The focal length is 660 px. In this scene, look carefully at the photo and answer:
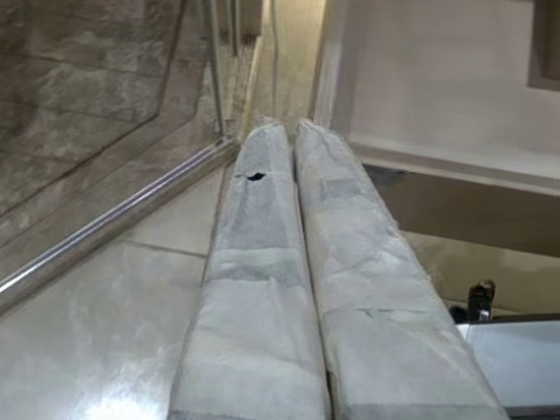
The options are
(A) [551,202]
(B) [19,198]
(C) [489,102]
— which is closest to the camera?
(A) [551,202]

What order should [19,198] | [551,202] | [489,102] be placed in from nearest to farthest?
[551,202] → [489,102] → [19,198]

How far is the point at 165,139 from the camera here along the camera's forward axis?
996mm

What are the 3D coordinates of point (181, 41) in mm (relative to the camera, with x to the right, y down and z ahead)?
(-162, -270, 1043)

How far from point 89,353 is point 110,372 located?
41 mm

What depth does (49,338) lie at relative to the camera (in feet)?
3.092

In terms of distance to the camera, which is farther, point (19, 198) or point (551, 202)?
point (19, 198)

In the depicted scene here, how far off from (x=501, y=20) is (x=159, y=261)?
0.569 meters

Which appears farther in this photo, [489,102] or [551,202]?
[489,102]

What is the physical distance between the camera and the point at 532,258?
102.1 centimetres

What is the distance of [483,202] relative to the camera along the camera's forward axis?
60.8 centimetres

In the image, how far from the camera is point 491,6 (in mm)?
816

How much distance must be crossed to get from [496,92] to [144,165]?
0.502 meters

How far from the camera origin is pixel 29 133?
38.67 inches

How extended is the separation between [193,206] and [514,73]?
48.4cm

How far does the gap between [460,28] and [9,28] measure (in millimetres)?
689

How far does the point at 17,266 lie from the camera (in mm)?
930

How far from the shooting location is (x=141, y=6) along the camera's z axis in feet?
3.433

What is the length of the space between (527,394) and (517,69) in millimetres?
371

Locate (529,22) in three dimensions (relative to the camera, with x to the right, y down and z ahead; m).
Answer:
(0.299, -0.227, 0.817)

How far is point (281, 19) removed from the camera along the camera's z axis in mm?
1081

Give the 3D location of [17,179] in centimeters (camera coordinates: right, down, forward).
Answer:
(-39.7, -4.5, 96.6)
